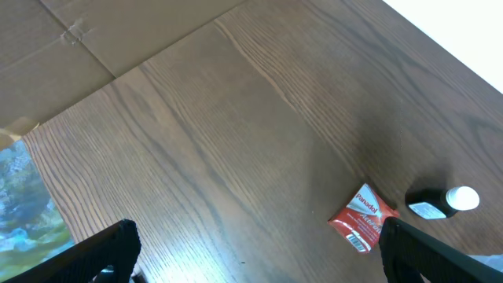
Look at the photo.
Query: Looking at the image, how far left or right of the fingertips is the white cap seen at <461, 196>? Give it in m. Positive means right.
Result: +0.276
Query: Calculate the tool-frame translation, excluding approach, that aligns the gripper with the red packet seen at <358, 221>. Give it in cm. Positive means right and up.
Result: [+16.4, -21.2]
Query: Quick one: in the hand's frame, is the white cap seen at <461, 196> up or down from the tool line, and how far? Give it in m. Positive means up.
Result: -0.139
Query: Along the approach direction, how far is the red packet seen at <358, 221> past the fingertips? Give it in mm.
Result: 230
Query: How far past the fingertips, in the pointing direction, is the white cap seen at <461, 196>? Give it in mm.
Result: 198
